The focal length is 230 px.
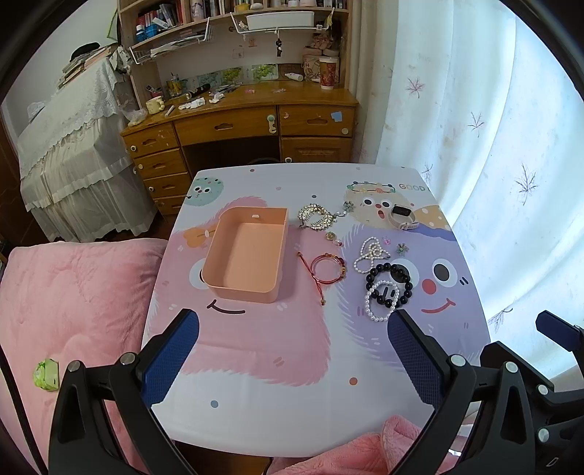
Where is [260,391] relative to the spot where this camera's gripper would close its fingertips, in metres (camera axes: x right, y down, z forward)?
(-0.045, 0.176, 0.151)

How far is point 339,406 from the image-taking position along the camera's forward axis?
262mm

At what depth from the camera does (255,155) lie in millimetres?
1126

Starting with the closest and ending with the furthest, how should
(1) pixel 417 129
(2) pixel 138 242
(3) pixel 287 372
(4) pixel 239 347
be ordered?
(3) pixel 287 372 < (4) pixel 239 347 < (1) pixel 417 129 < (2) pixel 138 242

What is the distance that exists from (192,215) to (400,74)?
0.666 metres

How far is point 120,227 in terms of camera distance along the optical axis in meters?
1.222

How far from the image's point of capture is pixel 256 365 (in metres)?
0.305

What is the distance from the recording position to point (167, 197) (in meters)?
1.196

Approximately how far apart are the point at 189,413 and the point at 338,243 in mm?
403

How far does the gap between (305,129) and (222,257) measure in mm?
746

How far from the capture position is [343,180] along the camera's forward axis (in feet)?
1.796

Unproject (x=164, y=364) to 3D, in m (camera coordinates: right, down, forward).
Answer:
(-0.051, 0.047, 0.072)

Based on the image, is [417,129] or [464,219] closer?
[464,219]

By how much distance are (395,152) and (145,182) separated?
128.5cm

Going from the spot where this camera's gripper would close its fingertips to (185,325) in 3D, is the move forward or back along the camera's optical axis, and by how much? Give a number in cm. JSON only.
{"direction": "back", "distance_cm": 3.7}

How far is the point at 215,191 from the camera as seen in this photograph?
0.541 metres

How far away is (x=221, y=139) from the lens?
920mm

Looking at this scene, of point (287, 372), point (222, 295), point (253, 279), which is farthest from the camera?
point (253, 279)

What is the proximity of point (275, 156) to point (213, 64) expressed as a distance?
0.781m

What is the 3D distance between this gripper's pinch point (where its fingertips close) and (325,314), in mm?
238

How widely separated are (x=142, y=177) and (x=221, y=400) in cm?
125.6

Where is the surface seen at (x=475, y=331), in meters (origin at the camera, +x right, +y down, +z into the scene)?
(0.353, 0.161, 0.300)

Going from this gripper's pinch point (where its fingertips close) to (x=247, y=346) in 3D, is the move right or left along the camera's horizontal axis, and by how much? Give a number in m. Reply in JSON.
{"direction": "left", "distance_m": 0.067}

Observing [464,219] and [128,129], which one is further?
[128,129]

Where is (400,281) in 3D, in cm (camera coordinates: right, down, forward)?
(20.3, 6.1, 37.7)

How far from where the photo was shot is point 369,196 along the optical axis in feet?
1.674

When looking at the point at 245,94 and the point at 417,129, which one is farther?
the point at 245,94
